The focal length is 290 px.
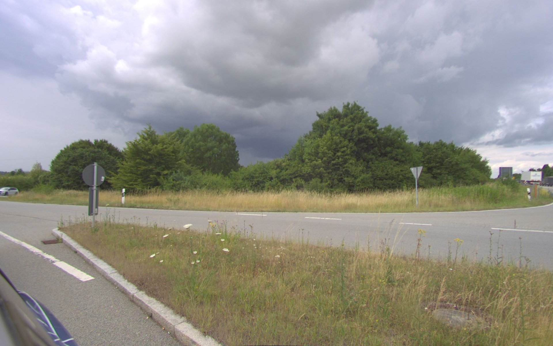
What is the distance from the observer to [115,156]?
1895 inches

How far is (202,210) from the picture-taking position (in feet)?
49.0

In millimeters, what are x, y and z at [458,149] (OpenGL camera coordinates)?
(28932, 3331, -44581)

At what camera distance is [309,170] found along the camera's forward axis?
26.7 meters

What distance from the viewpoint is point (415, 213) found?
13359mm

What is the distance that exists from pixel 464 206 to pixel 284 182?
48.1ft

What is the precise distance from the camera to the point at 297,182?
26588mm

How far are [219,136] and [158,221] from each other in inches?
910

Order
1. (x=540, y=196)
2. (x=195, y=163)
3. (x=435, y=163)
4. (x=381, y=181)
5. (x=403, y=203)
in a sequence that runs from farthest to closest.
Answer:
1. (x=435, y=163)
2. (x=195, y=163)
3. (x=381, y=181)
4. (x=540, y=196)
5. (x=403, y=203)

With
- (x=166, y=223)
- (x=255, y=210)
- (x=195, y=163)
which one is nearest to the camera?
(x=166, y=223)

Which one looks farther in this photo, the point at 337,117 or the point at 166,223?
the point at 337,117

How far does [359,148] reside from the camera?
96.0 ft

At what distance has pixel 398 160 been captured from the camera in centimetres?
3047

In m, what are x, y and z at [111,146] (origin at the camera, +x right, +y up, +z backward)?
(-27.61, 4.36, -49.50)

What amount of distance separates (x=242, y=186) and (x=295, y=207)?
11071 mm

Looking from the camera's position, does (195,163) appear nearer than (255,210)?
No

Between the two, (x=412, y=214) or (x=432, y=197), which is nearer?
(x=412, y=214)

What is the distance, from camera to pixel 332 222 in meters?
10.1

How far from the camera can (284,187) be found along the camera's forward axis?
26.0 m

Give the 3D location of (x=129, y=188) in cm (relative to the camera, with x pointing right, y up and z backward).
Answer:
(-1272, -144, -2558)

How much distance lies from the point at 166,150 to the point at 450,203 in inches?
933

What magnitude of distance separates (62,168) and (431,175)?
142 ft

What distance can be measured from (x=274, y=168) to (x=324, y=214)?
1543cm
